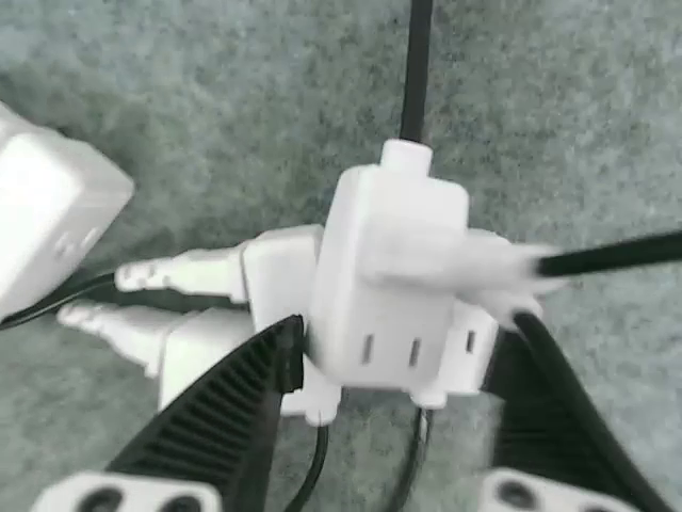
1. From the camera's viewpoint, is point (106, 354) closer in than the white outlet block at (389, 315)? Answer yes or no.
No
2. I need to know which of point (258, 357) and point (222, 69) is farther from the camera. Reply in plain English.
Farther: point (222, 69)
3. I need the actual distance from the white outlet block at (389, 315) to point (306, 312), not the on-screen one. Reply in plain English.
About 2.7 centimeters, straight-line.
